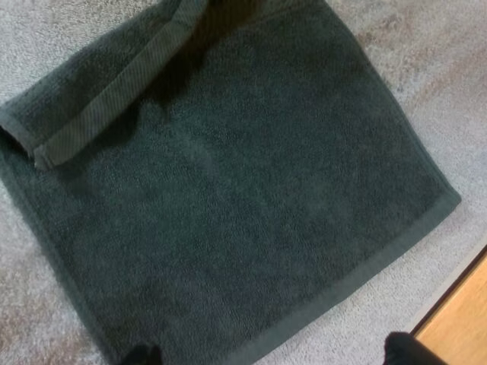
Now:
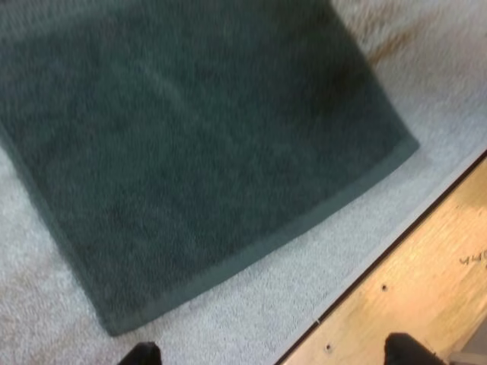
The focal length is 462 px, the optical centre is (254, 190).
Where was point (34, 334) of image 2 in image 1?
out of view
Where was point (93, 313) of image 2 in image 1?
out of view
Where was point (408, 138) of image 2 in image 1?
[448, 191]
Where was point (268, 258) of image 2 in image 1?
[307, 329]
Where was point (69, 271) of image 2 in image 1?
[98, 354]
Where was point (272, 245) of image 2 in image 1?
[310, 315]
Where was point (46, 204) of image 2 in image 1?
[74, 283]
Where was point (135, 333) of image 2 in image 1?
out of view
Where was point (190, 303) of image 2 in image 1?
out of view
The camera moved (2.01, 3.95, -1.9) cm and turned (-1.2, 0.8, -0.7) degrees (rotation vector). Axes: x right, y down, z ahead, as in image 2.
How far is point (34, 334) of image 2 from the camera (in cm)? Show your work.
Match in image 1: out of view, so can't triangulate
Depth: about 28.5 cm
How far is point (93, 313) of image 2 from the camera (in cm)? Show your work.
Match in image 1: out of view, so can't triangulate
Depth: about 29.9 cm
